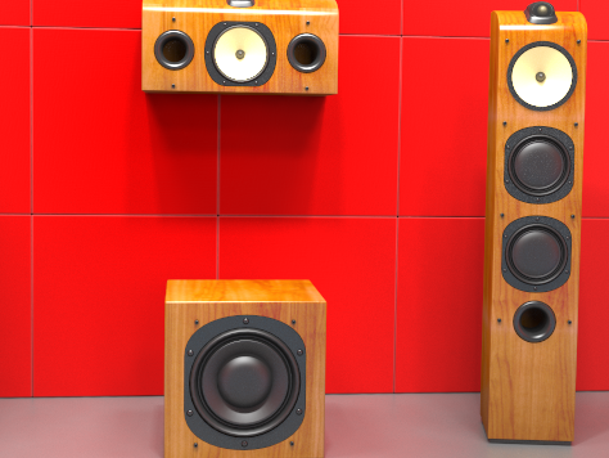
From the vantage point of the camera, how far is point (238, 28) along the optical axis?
2.85 metres

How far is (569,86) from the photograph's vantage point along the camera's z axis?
2641 millimetres

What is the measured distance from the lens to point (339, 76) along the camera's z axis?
3121 mm

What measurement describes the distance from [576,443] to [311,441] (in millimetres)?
660

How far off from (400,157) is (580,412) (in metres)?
0.84

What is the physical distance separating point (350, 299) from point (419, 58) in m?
0.69

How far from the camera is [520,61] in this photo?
2.65 metres

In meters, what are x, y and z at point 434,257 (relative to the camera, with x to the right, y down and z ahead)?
(0.37, 0.08, 3.20)

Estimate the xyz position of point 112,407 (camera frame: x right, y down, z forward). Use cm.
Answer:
(-51, 47, 303)

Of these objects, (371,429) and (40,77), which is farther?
(40,77)

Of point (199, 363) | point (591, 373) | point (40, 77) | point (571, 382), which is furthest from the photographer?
point (591, 373)

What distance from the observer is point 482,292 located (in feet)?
10.6

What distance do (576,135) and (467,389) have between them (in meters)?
0.91

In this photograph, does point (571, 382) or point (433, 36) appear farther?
point (433, 36)

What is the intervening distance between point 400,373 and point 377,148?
64 cm

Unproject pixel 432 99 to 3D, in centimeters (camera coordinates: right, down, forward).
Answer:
(35, -36, 315)

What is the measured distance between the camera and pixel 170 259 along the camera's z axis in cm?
312

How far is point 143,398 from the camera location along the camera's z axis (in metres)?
3.13

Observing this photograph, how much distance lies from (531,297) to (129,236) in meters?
1.10

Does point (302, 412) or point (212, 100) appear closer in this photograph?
point (302, 412)

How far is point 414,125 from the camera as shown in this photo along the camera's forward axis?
3156 mm

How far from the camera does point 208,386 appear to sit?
2.55 meters

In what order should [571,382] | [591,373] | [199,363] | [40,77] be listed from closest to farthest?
[199,363]
[571,382]
[40,77]
[591,373]
